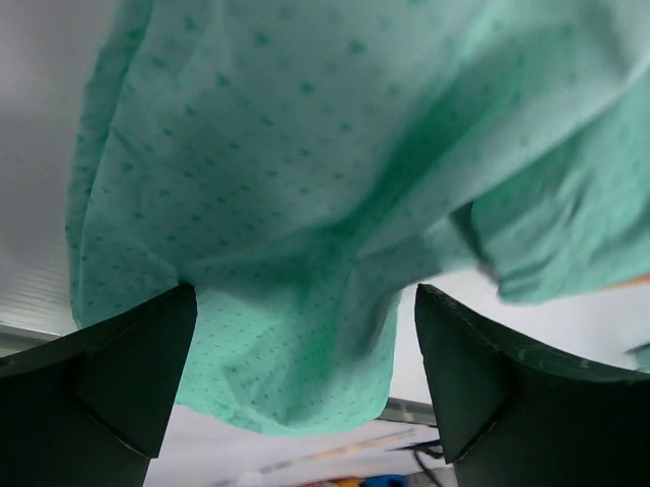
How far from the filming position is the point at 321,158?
0.097 metres

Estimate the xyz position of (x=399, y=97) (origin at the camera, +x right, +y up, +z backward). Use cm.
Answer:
(1.8, 3.3, -8.7)

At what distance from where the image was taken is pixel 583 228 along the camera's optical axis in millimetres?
134

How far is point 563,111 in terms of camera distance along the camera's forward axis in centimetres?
9.3

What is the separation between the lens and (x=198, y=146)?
0.092m

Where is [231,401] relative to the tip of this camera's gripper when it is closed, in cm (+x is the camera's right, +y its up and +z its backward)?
(-3.9, -6.2, -5.3)

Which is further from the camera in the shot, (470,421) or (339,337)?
(339,337)

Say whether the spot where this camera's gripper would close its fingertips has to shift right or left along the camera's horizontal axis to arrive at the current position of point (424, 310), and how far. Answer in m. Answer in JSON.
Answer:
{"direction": "right", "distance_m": 0.041}

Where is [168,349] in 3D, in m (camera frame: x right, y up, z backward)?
(-0.046, -0.032, -0.123)

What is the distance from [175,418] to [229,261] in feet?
0.653

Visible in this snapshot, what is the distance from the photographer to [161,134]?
3.50 inches

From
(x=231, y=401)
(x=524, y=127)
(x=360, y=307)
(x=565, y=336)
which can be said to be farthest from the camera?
(x=565, y=336)

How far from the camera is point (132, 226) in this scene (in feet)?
0.355

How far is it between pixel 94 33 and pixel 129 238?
55 mm

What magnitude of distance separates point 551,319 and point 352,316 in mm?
145

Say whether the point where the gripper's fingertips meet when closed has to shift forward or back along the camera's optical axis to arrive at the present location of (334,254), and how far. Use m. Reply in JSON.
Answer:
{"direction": "back", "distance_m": 0.021}

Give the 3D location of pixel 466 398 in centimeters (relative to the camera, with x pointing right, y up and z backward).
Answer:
(3.6, -3.6, -9.5)

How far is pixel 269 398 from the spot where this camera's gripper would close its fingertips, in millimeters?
63

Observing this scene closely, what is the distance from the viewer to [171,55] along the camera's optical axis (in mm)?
77

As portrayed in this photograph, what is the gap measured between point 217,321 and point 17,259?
0.221ft

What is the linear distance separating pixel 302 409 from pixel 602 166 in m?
0.141

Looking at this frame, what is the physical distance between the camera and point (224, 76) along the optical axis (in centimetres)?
7.9

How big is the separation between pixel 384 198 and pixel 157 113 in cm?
6.2

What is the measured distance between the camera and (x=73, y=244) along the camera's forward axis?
0.116 metres

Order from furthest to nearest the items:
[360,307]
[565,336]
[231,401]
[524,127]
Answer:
[565,336] > [231,401] > [360,307] > [524,127]

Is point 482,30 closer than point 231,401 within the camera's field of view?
Yes

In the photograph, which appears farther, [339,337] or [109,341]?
[339,337]
